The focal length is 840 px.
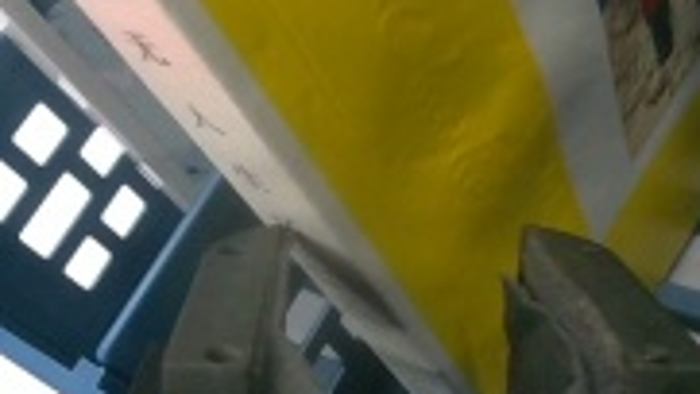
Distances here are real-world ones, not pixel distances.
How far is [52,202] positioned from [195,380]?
0.238m

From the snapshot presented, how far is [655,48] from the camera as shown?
15.5 centimetres

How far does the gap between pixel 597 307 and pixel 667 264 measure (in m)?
0.118

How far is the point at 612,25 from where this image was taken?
141 millimetres

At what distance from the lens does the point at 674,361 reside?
0.233 ft

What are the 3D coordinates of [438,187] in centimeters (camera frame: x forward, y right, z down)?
(12.0, 1.3, -0.1)

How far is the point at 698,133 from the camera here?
0.589ft

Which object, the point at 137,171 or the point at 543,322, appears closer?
the point at 543,322

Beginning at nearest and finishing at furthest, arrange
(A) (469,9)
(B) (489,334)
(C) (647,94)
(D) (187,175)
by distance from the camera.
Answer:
(A) (469,9) < (B) (489,334) < (C) (647,94) < (D) (187,175)

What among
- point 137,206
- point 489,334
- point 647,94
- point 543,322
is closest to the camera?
point 543,322

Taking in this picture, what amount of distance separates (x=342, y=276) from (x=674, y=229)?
0.309ft

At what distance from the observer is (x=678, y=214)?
185 mm

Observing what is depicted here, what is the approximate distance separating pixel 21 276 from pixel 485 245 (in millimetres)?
129

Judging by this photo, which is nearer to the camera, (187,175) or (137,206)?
(187,175)

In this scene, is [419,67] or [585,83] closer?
[419,67]

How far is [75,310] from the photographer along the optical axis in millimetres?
223

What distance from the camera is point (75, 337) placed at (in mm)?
224

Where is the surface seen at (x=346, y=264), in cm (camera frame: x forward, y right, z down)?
(11.9, -0.1, 1.0)

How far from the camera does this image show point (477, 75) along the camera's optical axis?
11.9 centimetres

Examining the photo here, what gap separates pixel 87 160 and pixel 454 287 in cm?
12.3

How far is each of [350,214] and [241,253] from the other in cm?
1.9

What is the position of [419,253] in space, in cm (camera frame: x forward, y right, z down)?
(11.7, 1.0, 0.8)

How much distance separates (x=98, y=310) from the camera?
0.751 ft
